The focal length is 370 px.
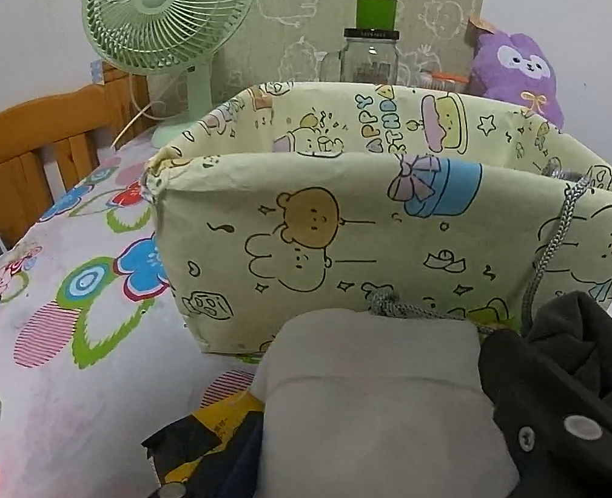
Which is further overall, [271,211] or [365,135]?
[365,135]

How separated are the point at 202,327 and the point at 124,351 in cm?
6.1

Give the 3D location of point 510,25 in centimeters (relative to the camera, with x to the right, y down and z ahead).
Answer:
(31.3, -40.4, 48.7)

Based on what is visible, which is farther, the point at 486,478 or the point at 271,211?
the point at 271,211

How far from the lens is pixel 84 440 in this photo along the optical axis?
0.138m

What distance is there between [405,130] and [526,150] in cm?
8.3

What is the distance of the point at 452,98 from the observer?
227 millimetres

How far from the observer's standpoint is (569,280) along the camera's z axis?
122 mm

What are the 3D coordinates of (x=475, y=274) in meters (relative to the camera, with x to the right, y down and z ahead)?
(0.062, 0.008, 0.128)

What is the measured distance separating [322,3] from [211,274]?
560 millimetres

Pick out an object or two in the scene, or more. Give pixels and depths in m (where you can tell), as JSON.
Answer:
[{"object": "dark grey drawstring pouch", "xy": [591, 359], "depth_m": 0.093}, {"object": "wooden headboard", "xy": [10, 163]}, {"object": "pale green cartoon-print fabric box", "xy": [313, 243], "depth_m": 0.128}, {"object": "white folded cloth", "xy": [374, 429], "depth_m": 0.087}]

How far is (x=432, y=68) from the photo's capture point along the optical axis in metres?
0.556

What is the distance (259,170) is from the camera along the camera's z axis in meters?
0.113

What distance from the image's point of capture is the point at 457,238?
0.394 feet

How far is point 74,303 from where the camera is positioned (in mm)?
222

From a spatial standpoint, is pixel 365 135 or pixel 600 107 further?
pixel 600 107

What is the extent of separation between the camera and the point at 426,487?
72 mm

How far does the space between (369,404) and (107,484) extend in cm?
12.2
